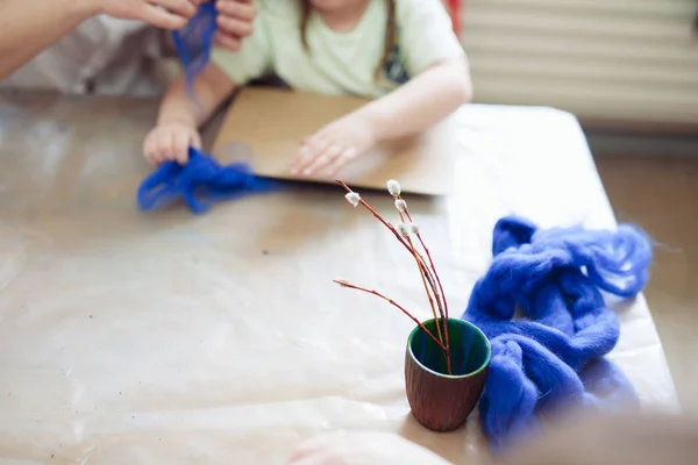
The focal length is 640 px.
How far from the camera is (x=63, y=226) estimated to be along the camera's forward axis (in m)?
0.76

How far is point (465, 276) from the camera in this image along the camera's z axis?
2.33 feet

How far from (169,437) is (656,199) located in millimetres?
1264

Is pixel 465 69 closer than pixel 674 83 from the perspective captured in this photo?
Yes

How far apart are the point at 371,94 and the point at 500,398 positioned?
1.91ft

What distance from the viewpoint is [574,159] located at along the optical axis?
89 centimetres

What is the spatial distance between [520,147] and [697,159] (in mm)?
867

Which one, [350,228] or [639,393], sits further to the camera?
[350,228]

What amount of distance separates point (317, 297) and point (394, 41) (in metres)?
0.47

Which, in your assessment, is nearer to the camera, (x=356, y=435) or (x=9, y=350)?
(x=356, y=435)

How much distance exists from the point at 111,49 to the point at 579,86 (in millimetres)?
934

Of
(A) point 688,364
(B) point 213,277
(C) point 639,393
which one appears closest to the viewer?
(C) point 639,393

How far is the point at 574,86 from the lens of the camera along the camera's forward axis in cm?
135

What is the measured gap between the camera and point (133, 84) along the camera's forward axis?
106cm

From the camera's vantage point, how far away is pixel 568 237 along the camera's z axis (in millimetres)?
667

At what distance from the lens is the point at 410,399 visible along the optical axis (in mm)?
565

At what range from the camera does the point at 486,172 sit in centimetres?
86

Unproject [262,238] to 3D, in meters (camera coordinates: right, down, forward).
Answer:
(-0.10, 0.01, 0.76)

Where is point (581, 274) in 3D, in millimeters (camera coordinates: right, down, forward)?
(241, 44, 660)

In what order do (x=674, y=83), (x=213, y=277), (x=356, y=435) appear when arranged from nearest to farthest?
(x=356, y=435) → (x=213, y=277) → (x=674, y=83)

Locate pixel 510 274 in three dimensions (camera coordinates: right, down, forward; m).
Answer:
(0.16, 0.04, 0.63)

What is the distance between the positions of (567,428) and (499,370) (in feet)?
0.60

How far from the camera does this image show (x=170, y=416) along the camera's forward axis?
0.57 metres
